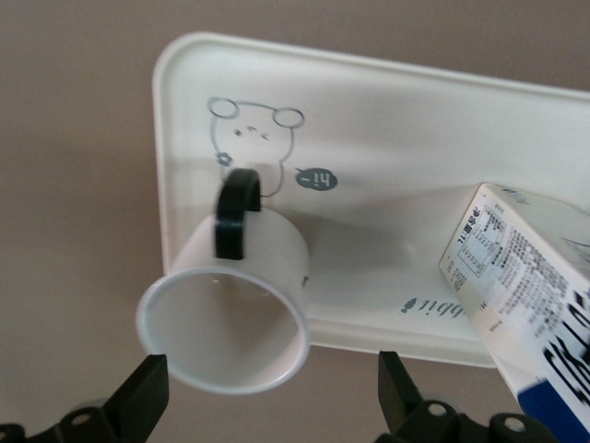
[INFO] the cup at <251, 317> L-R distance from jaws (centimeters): 2.5 to the left
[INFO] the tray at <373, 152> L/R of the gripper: right
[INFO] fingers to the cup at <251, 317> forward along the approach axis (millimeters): 102
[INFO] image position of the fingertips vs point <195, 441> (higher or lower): higher
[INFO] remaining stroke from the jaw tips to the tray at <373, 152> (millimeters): 76
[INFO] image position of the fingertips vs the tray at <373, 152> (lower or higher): lower
